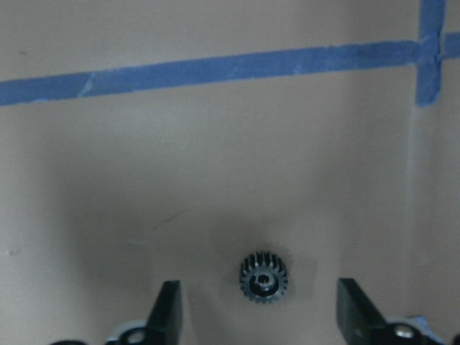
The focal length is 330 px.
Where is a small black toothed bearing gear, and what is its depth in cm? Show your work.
Pixel: (262, 273)
Opposite edges: (259, 251), (266, 302)
Size in the image = √((266 - 259)² + (302 - 251)²) = 51 px
True size ≈ 2.3 cm
Distance = focal length · true size / size in the image = 330 · 2.3 / 51 = 14.9 cm
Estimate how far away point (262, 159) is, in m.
0.15
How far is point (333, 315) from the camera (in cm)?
16.5
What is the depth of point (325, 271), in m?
0.16
